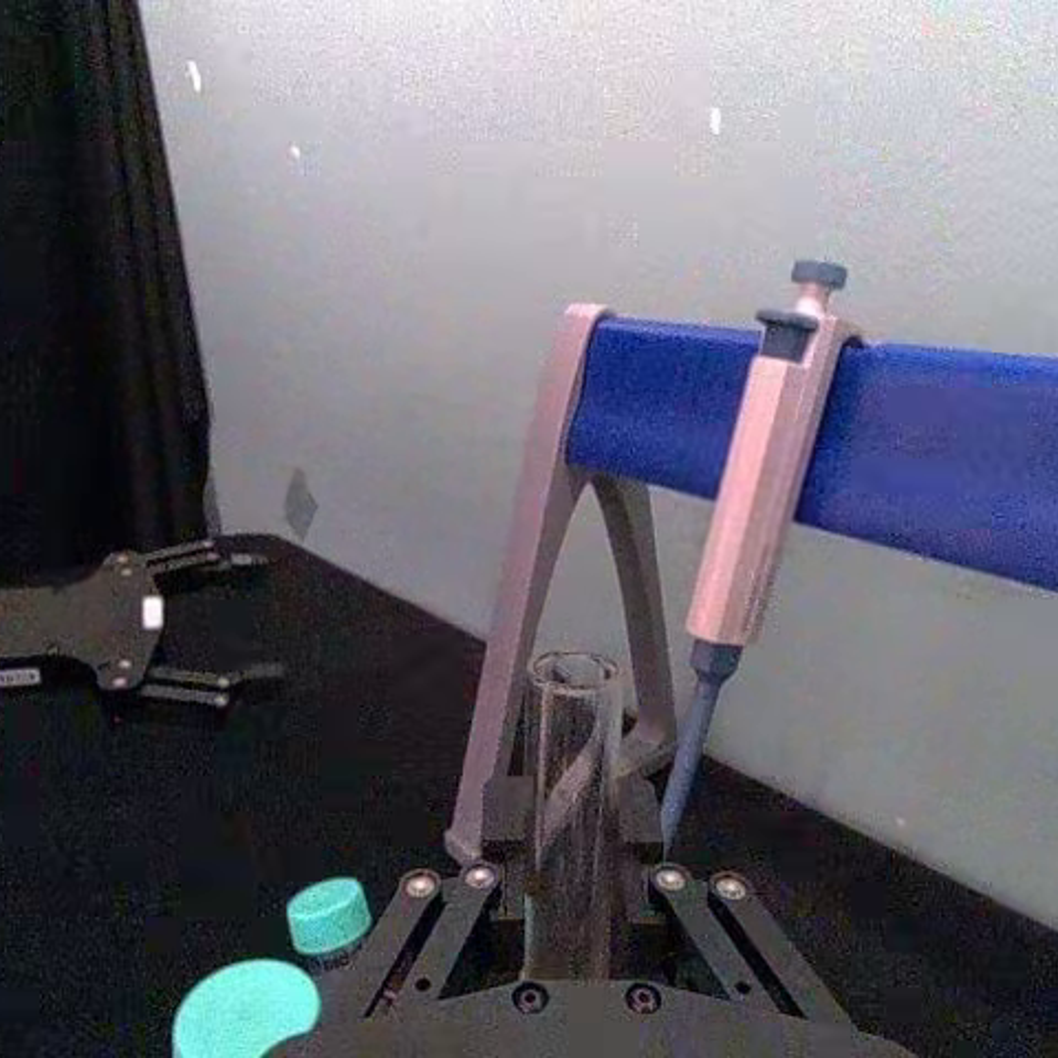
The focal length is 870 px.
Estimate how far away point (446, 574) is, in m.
0.714
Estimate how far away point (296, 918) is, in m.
0.233
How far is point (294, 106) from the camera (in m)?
0.725
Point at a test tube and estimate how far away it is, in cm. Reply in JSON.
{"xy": [565, 871], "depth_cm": 14.1}
